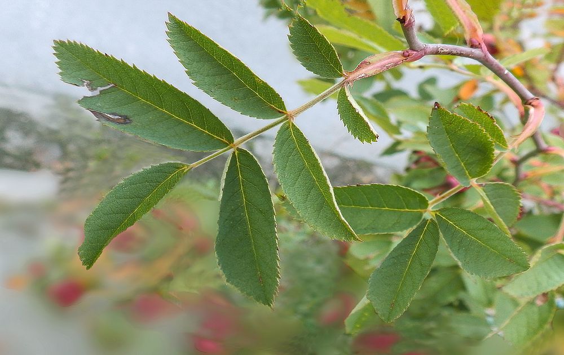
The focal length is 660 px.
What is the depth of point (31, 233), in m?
0.24
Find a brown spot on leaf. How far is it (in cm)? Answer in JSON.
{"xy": [111, 118], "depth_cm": 12.5}
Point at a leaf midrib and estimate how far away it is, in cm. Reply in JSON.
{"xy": [144, 100], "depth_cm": 12.6}
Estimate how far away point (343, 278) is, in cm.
22.5
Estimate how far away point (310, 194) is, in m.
0.12
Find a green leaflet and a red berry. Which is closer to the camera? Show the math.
Green leaflet: at (140, 101), depth ≈ 12.6 cm
Red berry: at (65, 292), depth ≈ 21.6 cm
Depths: 12.6 < 21.6
Closer to the camera: green leaflet
